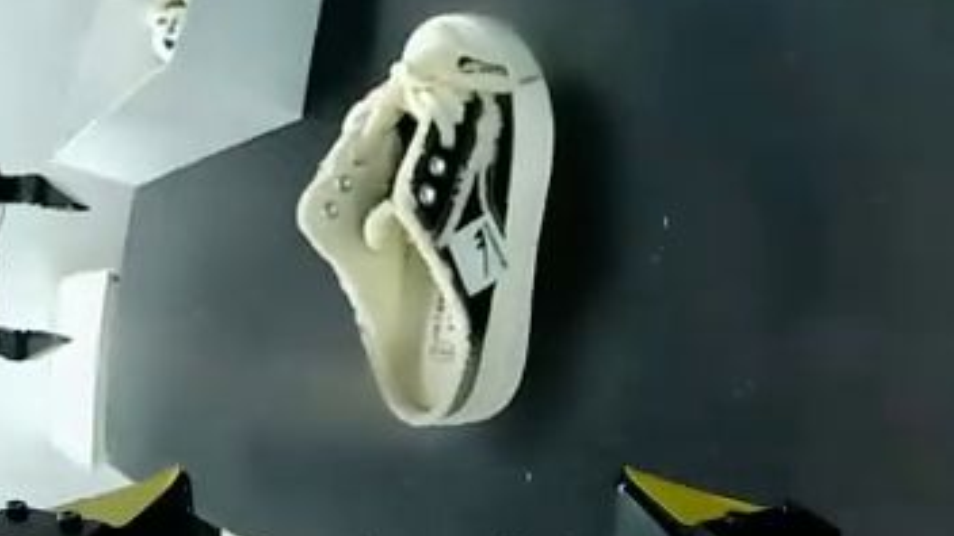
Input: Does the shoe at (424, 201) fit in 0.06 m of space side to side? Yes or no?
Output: No
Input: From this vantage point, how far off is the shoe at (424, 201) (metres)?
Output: Maybe 0.27 m.
